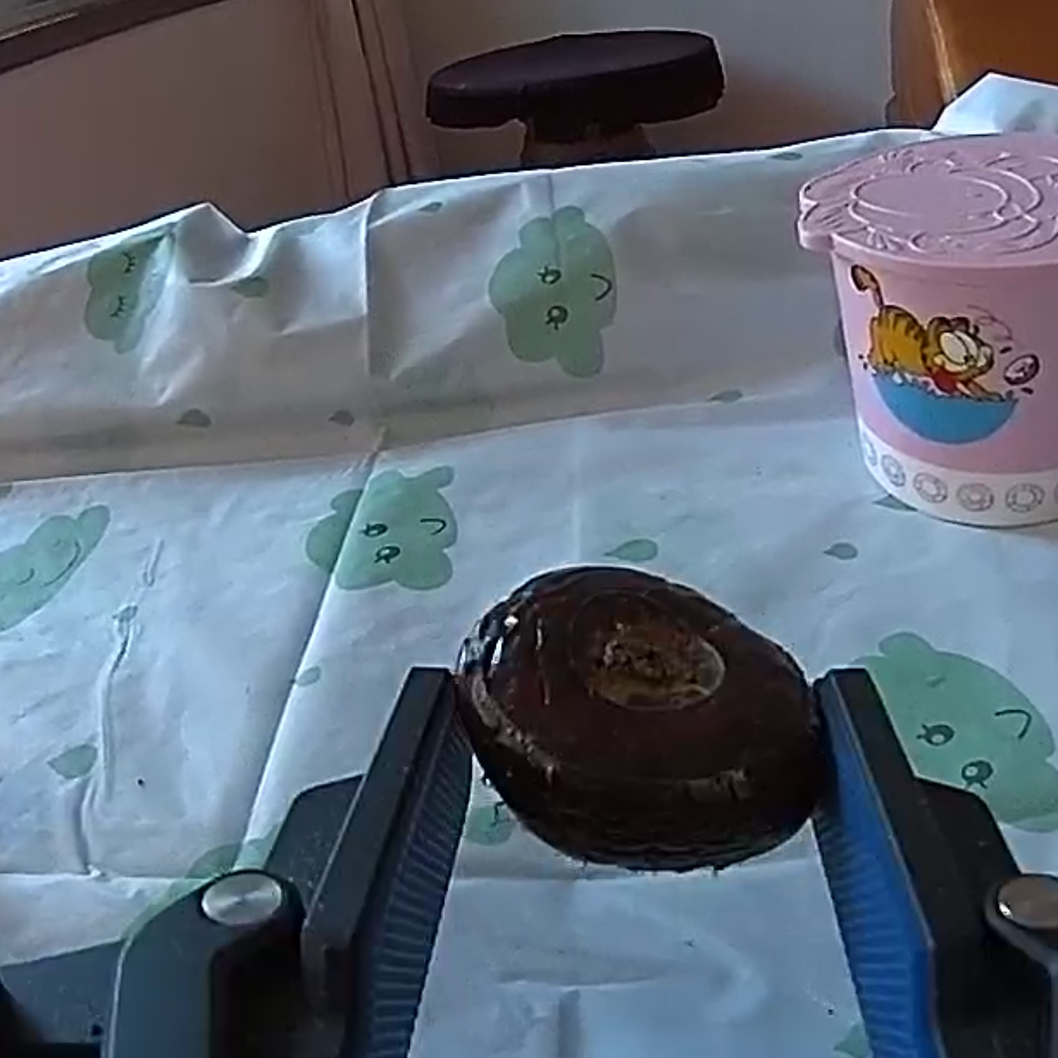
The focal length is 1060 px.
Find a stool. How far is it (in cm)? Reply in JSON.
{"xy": [583, 95], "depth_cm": 195.8}
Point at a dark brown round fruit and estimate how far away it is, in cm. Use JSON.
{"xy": [650, 733], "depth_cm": 10.6}
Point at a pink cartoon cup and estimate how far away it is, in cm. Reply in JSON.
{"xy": [995, 259], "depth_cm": 23.9}
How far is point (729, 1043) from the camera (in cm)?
15.7
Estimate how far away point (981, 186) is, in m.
0.277
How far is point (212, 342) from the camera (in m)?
0.367
